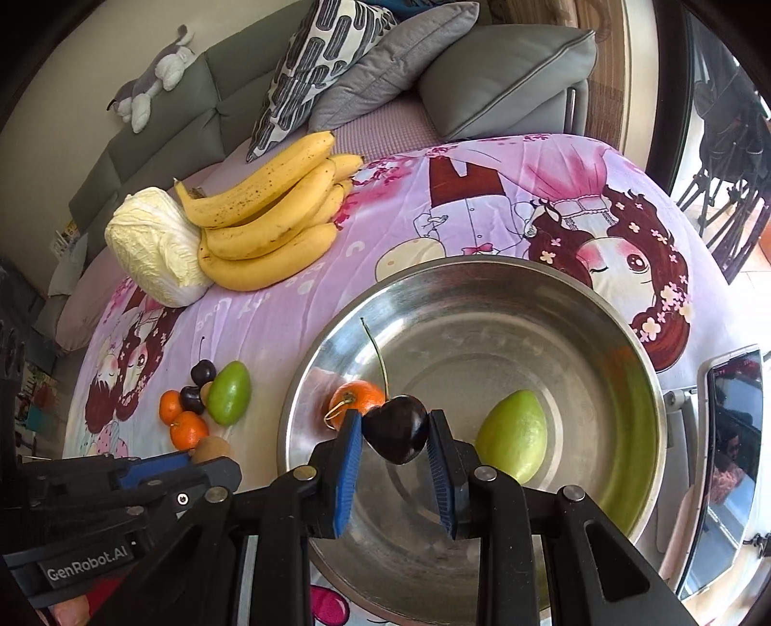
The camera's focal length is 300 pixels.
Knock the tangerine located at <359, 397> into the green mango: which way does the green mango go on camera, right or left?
Right.
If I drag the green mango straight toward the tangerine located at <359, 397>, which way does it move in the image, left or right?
Left.
